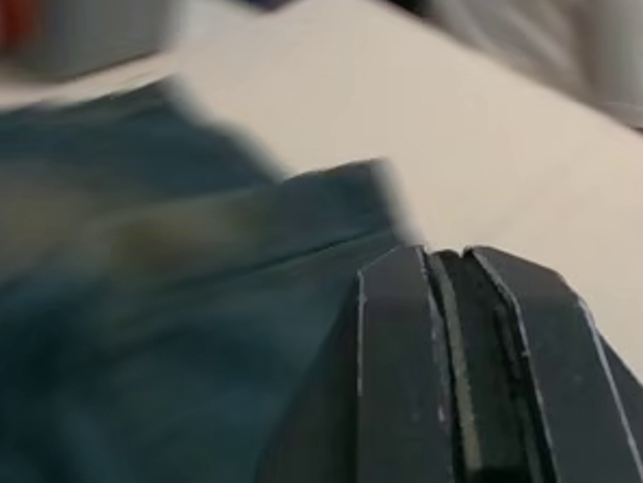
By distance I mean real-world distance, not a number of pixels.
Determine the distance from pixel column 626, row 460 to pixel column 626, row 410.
approx 0.5 centimetres
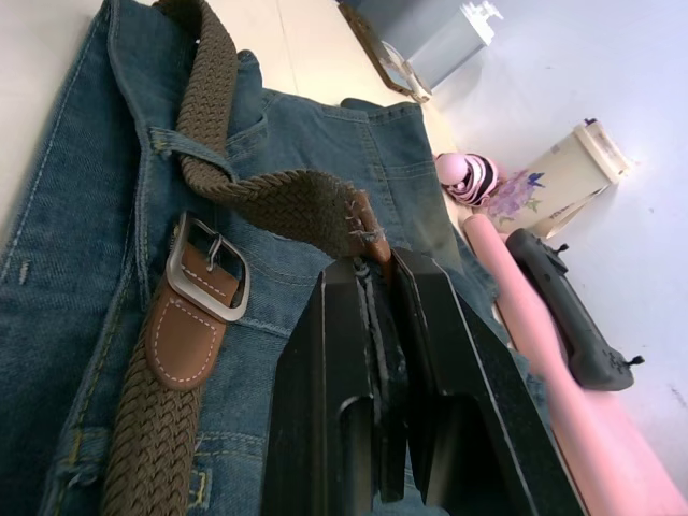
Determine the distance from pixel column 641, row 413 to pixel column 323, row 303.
approx 57.8 centimetres
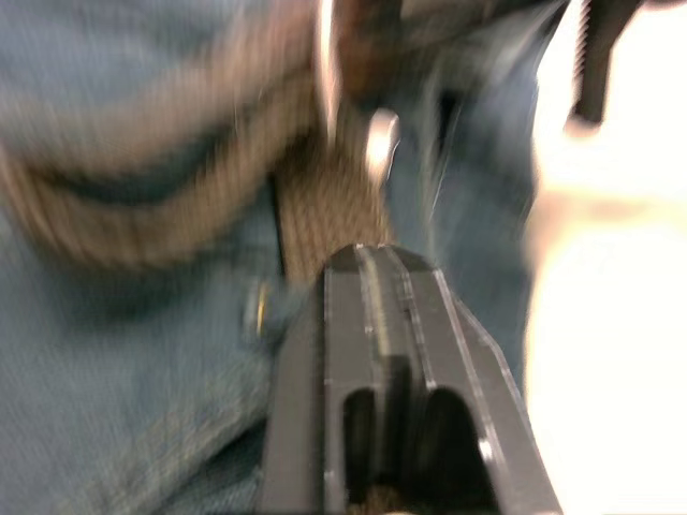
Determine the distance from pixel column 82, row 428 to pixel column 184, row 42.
approx 10.2 centimetres
